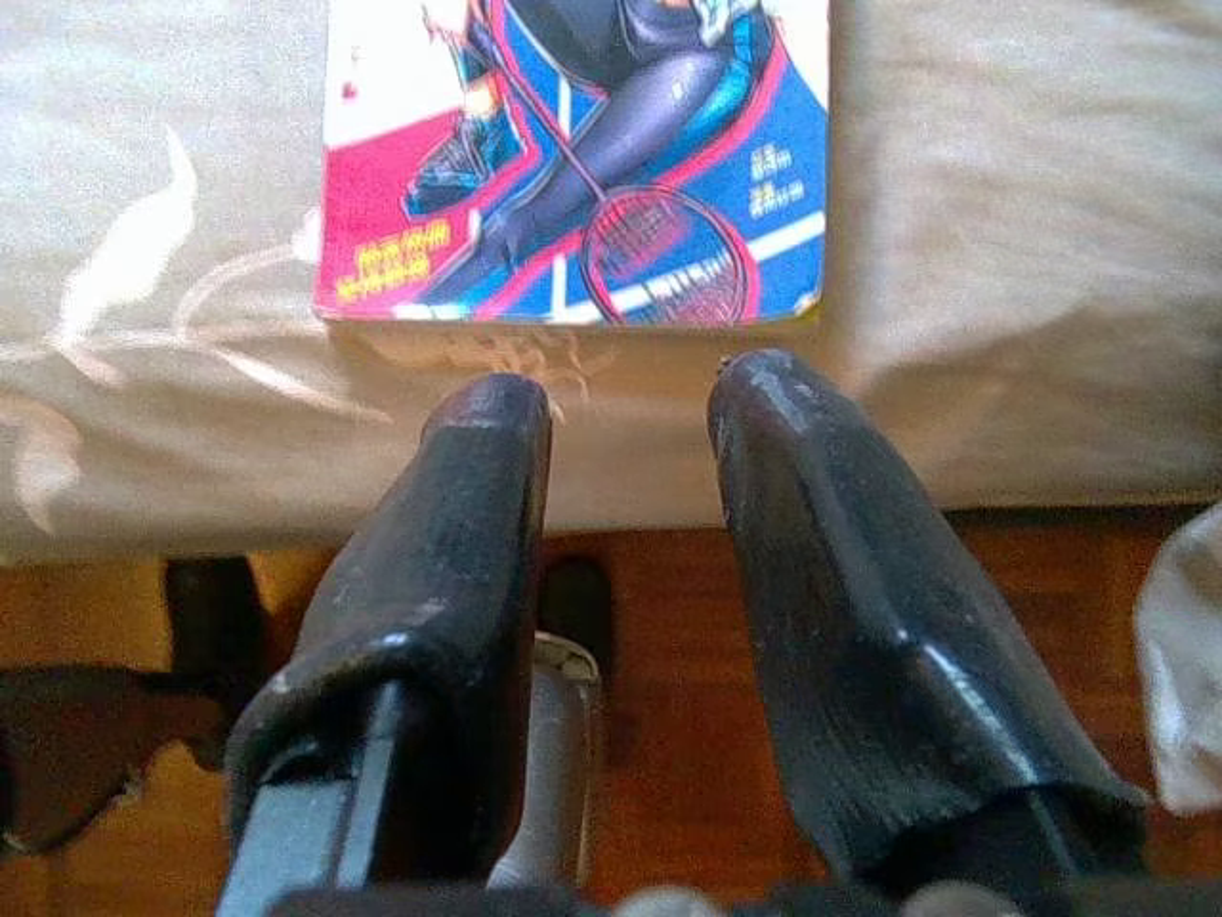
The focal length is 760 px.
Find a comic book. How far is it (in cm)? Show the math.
Position in the image: (545, 161)
Edges: (325, 163), (825, 163)
Span in the image = 825 - 325 = 500 px
Actual span ≈ 14.9 cm
Distance from the camera = focal length · actual span / span in the image = 760 · 14.9 / 500 = 22.6 cm
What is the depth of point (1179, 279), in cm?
20.0
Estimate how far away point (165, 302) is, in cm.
23.5
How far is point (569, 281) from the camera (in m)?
0.22
